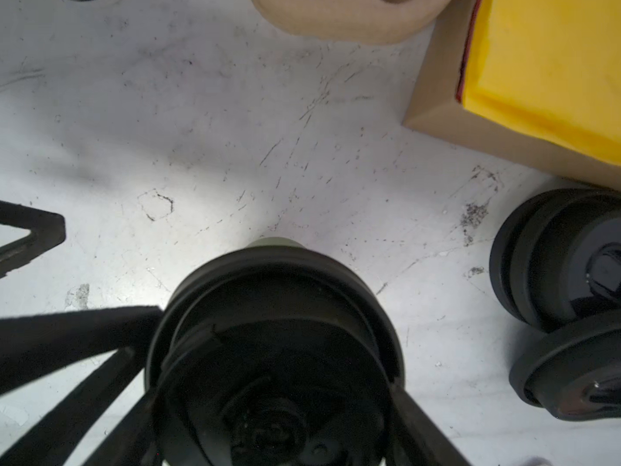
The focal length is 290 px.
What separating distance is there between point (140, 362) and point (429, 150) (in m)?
0.20

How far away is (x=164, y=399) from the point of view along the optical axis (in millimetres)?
75

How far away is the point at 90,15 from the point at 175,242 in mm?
146

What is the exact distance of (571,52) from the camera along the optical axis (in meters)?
0.15

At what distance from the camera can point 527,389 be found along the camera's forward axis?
0.21 meters

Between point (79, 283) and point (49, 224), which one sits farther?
point (79, 283)

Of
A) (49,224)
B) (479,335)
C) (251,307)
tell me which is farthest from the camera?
(479,335)

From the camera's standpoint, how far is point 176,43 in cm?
17.8

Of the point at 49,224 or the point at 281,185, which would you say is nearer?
the point at 49,224

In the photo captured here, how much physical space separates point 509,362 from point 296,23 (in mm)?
250

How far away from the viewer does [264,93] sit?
0.19 meters

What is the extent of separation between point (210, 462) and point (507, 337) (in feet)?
0.73

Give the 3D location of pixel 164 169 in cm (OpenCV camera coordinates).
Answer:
(-10.0, -4.0, 18.8)

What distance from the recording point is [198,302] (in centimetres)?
8.8

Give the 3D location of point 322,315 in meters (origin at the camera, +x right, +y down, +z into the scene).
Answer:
(0.003, 0.021, 0.080)

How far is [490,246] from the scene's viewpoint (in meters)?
0.22

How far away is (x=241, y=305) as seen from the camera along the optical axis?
7.9 centimetres
